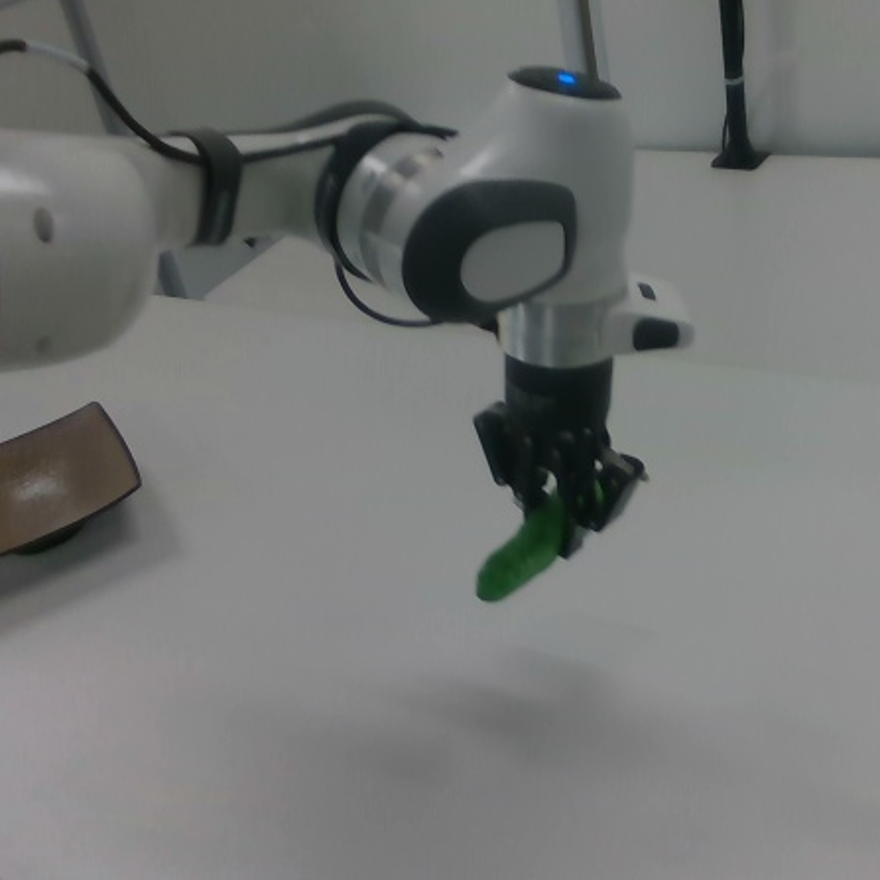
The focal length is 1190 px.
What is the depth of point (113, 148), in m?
0.559
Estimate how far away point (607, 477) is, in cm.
82.6
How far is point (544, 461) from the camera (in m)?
0.849
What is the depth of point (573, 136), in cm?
68.4
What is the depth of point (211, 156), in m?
0.663
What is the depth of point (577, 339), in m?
0.756
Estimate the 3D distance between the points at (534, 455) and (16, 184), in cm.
42.3
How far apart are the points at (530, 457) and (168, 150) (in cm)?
32.7
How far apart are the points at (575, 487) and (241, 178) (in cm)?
31.6
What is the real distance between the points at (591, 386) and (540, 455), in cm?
8.4
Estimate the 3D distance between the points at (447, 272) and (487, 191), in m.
0.049
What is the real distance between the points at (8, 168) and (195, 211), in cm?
16.6
